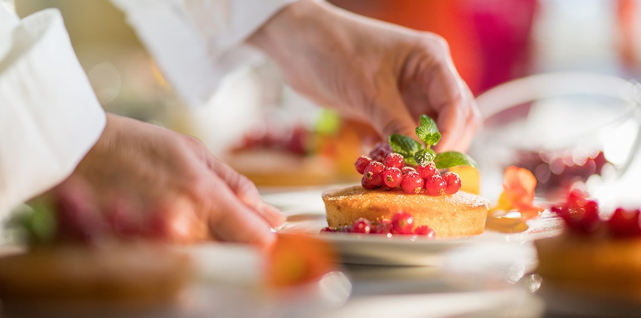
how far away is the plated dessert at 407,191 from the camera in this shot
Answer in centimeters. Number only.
52.4
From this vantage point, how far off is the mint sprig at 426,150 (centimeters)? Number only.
52.7
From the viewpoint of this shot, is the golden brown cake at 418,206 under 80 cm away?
yep
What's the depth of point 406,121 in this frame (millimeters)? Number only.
658
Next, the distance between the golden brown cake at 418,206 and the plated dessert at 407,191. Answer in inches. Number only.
0.8
